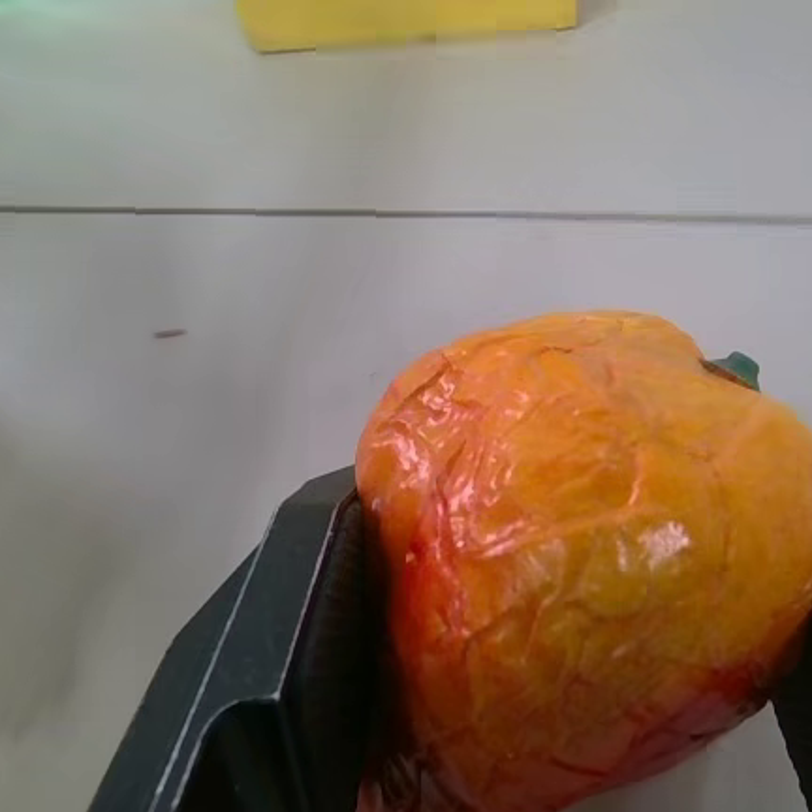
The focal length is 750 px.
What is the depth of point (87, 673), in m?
0.110
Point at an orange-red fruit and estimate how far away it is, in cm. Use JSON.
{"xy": [598, 517], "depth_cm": 6.3}
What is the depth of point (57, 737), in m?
0.105
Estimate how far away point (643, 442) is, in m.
0.068
